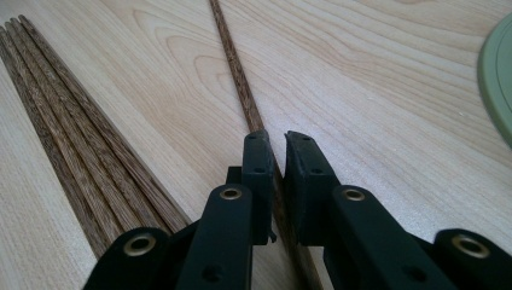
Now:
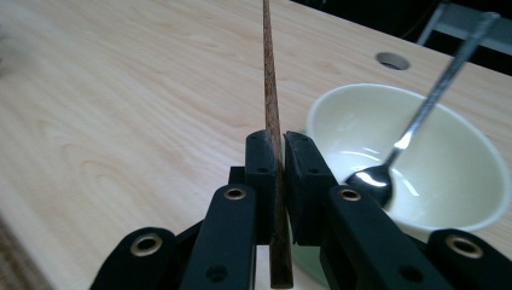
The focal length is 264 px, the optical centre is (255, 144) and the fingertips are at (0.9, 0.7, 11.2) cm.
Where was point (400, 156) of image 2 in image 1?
out of view
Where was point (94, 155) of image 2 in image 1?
[208, 48]
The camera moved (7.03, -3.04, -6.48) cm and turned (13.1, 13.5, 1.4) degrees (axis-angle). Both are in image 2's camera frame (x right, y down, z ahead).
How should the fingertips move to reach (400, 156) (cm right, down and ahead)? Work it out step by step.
Same point in image 1: out of view, so can't triangulate
Depth ≈ 21.8 cm
Right of the camera = (x − centre x) × depth / focal length = (400 − 255) × 21.8 / 264 = 12.0 cm
Down from the camera = (y − centre y) × depth / focal length = (156 − 144) × 21.8 / 264 = 1.0 cm
Offset = (right, down, depth) − fingertips = (12.0, 1.0, 21.8) − (0.9, 0.7, 11.2) = (11.1, 0.3, 10.6) cm
Between the fingers? no
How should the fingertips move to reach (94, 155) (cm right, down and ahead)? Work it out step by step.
Same point in image 1: (208, 48)
Lens distortion: small
Corrected for the turn = (208, 48) rotated by (-13.1, -13.5, -1.4) degrees = (142, 110)
Shift in x = 142 − 94 = 48 px
Pixels from centre = 142 − 255 = -113 px
Depth = (focal length × move right − pixels from centre × move ahead) / shift = (264 × 7.03 − (-113) × (-6.48)) / 48 = (1855.92 − 732.24) / 48 = 1123.68 / 48 = 23.4 cm
Right of the camera ≈ -14.4 cm
Down from the camera ≈ 0.9 cm
Offset = (right, down, depth) − fingertips = (-14.4, 0.9, 23.4) − (0.9, 0.7, 11.2) = (-15.3, 0.2, 12.2) cm
Between the fingers? no
